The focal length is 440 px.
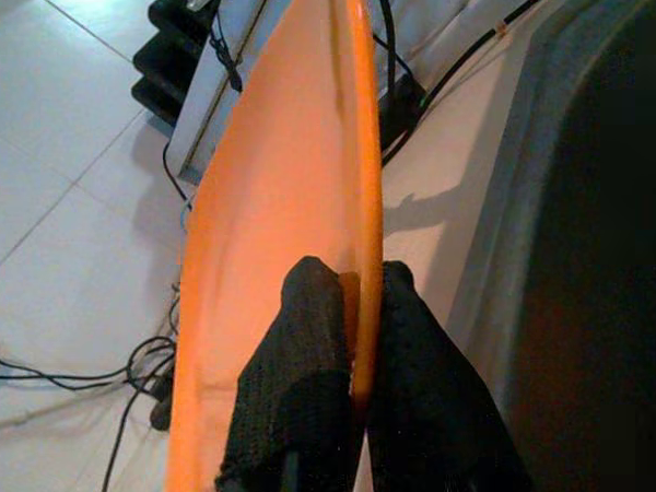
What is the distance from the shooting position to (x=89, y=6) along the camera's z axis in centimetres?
82.2

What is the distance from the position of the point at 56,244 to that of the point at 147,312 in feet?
0.59

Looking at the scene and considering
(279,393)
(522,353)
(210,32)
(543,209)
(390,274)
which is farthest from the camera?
(210,32)

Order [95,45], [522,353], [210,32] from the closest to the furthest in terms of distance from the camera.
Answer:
[522,353]
[210,32]
[95,45]

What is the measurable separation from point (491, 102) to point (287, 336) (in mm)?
303

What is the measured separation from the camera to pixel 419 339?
0.07m

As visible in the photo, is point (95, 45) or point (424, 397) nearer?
point (424, 397)

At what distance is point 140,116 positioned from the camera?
0.81 meters

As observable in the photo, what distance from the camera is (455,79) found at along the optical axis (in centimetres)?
40.2

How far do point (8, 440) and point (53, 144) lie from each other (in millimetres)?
464

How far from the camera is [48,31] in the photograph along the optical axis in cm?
77.8

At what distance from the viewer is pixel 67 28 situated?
0.79m

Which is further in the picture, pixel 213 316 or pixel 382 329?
pixel 213 316

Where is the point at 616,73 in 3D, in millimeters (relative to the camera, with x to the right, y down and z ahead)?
(157, -94, 240)

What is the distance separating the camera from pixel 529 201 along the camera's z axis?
0.22 meters

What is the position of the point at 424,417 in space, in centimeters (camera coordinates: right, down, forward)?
(1.3, 2.4, 6.1)

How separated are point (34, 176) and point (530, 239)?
77.7 centimetres

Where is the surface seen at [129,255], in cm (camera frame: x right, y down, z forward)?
(-34.3, 1.7, 74.8)

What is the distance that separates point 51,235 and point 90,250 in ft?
0.20

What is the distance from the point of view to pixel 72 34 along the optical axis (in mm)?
794

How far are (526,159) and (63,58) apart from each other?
0.85 m

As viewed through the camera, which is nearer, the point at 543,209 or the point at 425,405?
the point at 425,405

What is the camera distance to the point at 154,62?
0.67 meters
